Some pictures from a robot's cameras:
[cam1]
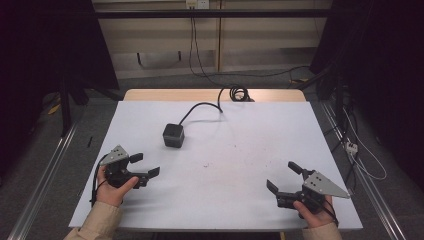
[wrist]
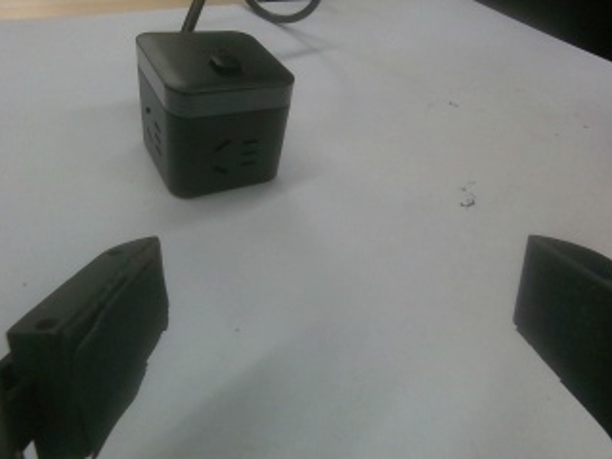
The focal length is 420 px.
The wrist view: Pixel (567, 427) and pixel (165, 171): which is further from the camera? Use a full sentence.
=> Ranking pixel (567, 427) and pixel (165, 171) by depth, the farther comes out as pixel (165, 171).
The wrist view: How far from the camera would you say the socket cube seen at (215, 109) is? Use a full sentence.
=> The range from the camera to the socket cube seen at (215, 109) is 176 millimetres.
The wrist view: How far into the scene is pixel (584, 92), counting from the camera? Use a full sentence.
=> The distance from the camera to pixel (584, 92) comes out to 424 millimetres.
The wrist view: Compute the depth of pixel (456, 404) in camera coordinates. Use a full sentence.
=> Pixel (456, 404) has a depth from the camera of 158 millimetres.
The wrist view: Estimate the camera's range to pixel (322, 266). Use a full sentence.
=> The distance between the lens and pixel (322, 266) is 191 millimetres.
